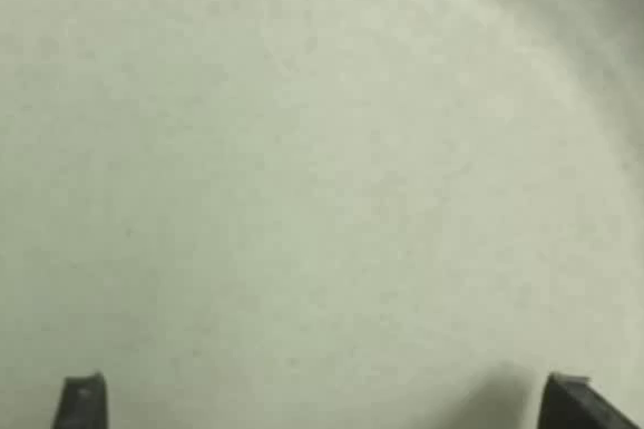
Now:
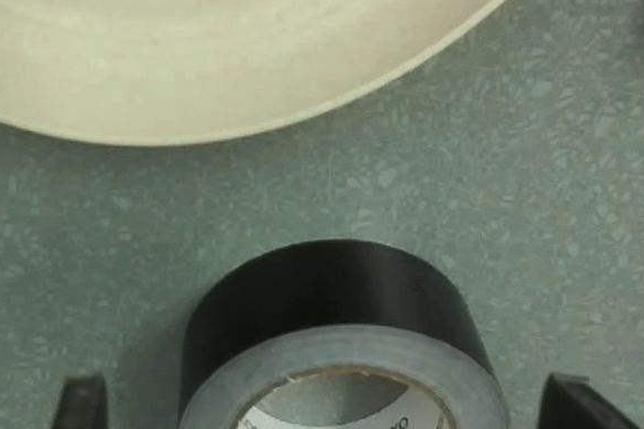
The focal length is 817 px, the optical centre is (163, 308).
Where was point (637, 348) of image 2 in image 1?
out of view
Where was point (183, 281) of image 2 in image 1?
out of view
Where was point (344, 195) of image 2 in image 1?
out of view
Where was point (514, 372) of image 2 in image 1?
out of view
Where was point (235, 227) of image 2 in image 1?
out of view
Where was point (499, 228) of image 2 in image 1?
out of view
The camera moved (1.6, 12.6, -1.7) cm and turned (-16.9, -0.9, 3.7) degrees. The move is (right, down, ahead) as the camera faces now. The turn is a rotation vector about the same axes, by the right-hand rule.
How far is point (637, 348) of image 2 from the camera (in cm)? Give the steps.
In image 1: out of view, so can't triangulate
Depth by eye ≈ 31.8 cm
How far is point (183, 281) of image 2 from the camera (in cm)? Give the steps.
In image 1: out of view, so can't triangulate
Depth by eye ≈ 31.0 cm
